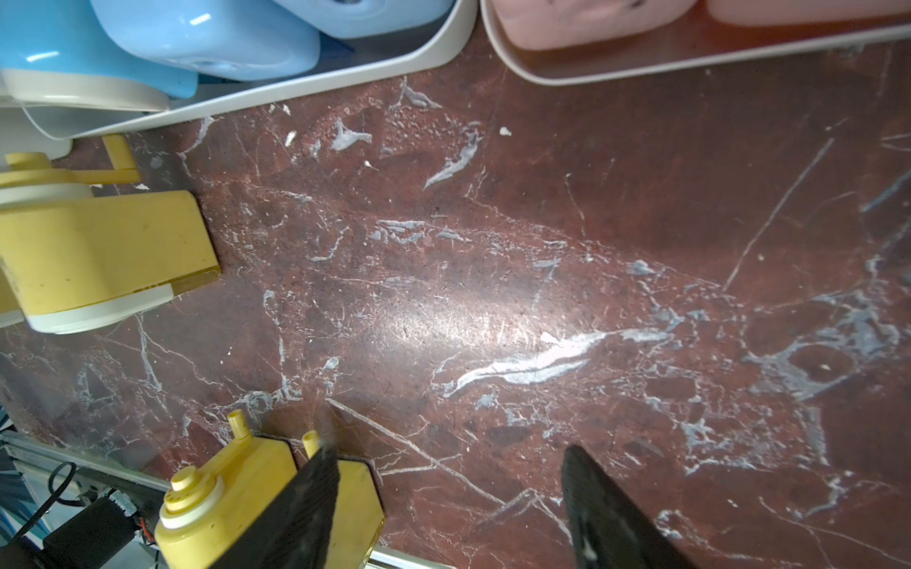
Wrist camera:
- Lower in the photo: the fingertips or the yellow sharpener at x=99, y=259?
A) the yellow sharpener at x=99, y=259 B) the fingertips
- B) the fingertips
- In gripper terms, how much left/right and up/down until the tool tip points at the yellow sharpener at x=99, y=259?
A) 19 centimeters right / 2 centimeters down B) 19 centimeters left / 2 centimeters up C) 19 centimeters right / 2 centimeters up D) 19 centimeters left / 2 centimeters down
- B) 19 centimeters left / 2 centimeters up
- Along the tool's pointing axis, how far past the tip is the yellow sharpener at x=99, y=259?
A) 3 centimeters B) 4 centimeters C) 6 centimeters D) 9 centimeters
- D) 9 centimeters
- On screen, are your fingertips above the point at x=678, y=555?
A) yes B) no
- A) yes
